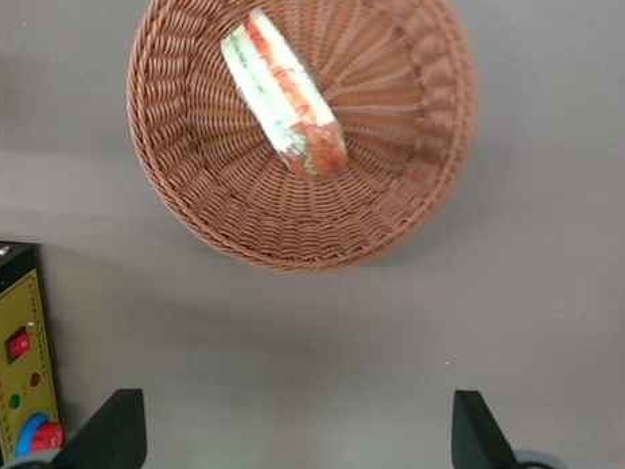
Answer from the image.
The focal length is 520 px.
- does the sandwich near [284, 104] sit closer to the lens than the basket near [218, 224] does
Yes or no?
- yes
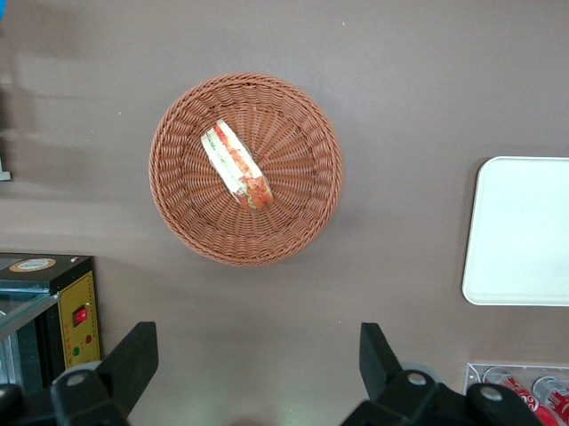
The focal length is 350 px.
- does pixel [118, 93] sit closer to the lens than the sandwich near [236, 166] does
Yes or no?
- no
